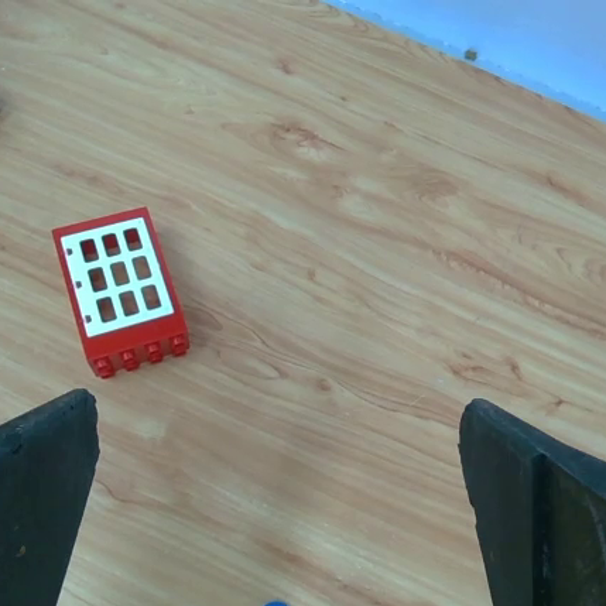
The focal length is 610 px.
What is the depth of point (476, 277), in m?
0.46
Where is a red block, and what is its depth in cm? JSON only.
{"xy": [130, 324], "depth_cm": 37.5}
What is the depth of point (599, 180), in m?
0.51
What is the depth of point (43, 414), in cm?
13.0
